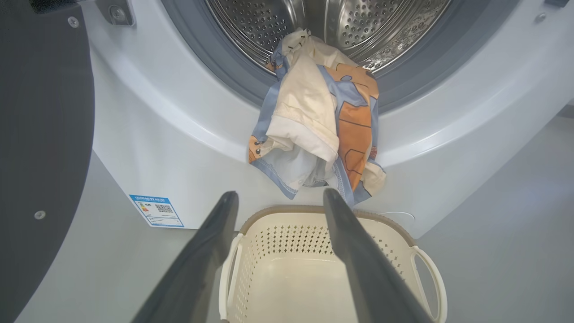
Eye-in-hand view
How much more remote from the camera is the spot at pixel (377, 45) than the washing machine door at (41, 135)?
0.357 m
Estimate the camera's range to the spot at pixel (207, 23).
0.213 m
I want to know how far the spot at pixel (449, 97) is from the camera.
0.246 m
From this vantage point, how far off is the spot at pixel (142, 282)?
0.387 m
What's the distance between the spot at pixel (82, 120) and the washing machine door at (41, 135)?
0.034 m
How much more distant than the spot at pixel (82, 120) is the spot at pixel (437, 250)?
0.288 m
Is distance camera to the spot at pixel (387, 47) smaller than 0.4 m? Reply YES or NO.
NO
